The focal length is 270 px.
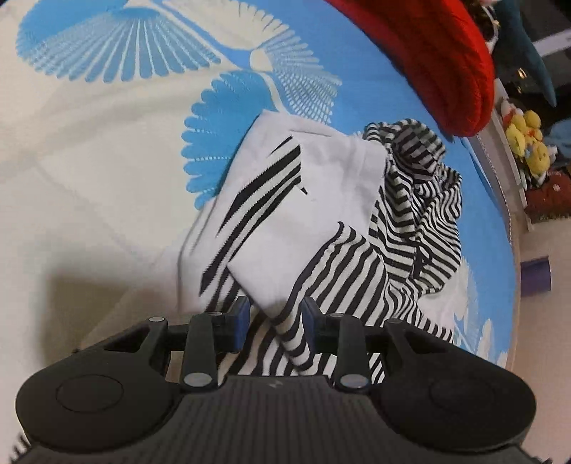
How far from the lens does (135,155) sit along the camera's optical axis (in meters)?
0.174

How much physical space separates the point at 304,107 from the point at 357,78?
6.91 inches

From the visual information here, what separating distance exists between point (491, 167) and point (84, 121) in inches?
52.60

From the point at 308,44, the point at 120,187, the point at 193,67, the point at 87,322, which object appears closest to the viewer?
the point at 87,322

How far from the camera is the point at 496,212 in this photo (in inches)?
30.47

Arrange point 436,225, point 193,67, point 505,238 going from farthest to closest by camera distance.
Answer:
point 505,238 → point 436,225 → point 193,67

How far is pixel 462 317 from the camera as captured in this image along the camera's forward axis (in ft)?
1.444

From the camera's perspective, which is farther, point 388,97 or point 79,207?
point 388,97

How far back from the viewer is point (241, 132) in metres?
0.229

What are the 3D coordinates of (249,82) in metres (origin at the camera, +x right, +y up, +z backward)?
(-0.030, 0.166, -0.244)

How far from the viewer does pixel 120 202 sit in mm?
165

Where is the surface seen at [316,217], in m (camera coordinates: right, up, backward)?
(0.035, 0.019, -0.242)

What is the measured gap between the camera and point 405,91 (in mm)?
473

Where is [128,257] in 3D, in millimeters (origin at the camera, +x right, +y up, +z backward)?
(-105, -13, -163)

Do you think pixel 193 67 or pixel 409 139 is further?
pixel 409 139

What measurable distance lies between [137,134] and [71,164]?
0.196 ft

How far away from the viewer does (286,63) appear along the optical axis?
0.283m

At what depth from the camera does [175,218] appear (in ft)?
0.610

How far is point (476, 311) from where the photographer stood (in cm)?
49.7

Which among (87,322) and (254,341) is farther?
(254,341)

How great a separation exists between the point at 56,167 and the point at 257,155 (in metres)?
0.164

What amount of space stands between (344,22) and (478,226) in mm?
624

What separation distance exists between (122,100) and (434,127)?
646 millimetres
